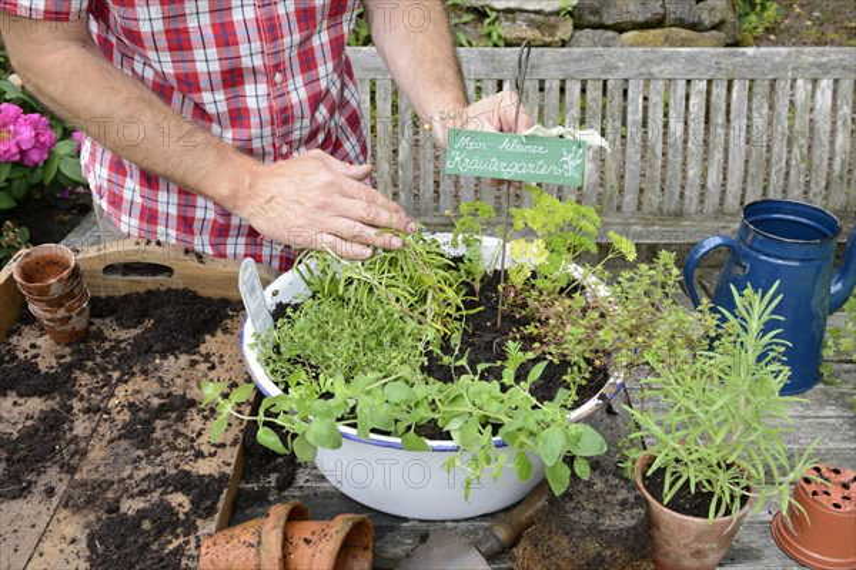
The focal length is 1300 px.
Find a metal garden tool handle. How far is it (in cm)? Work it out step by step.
Location: (514, 523)
Opposite edges: (482, 553), (548, 489)
Size in pixels = sqrt((548 - 482)^2 + (553 - 489)^2) = 92 px
Real size ≈ 8.5 cm
Distance from the camera = focal length * real size / size in pixels = 1300 * 8.5 / 92 = 120.1 cm
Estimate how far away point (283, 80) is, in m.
1.549
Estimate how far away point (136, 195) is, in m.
1.623
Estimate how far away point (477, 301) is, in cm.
139.5
